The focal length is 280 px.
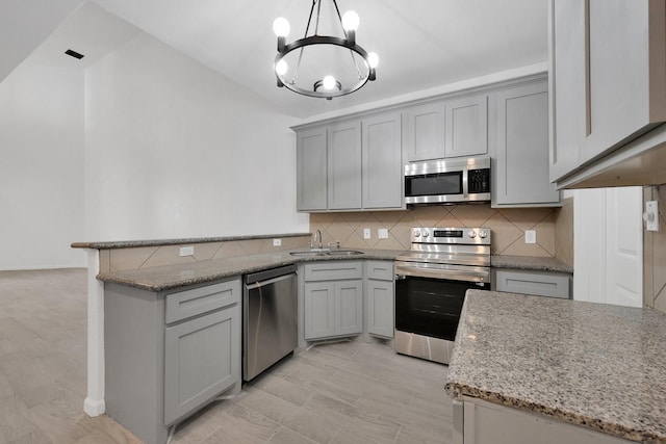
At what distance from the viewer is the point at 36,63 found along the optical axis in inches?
232

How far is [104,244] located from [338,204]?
6.96ft

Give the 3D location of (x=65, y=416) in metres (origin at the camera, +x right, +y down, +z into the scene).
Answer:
(-1.66, 1.20, 1.74)

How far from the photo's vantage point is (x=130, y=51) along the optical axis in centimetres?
544

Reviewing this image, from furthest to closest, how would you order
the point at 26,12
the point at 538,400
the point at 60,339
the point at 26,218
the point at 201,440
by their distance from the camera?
1. the point at 26,218
2. the point at 60,339
3. the point at 26,12
4. the point at 201,440
5. the point at 538,400

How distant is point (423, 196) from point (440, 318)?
112 cm

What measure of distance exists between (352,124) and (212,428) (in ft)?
9.46

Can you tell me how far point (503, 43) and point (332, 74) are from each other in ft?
4.62

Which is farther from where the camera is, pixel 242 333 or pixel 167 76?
pixel 167 76

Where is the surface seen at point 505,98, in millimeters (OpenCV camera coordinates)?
(1473, -1059, 2410)

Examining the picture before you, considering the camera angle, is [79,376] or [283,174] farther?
[283,174]

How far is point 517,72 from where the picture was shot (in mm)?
2559

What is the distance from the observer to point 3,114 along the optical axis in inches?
222

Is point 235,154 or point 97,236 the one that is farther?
point 97,236

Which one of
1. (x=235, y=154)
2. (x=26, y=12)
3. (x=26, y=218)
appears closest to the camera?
(x=26, y=12)

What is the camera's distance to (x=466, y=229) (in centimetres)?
274

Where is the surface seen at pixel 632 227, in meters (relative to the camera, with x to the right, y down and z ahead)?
(1.38, 0.02, 1.30)

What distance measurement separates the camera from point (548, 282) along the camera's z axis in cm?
205

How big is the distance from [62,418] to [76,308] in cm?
271

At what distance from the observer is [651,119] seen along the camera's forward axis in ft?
1.25

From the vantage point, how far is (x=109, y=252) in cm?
175

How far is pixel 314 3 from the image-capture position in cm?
173

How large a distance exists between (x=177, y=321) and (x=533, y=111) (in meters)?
3.01
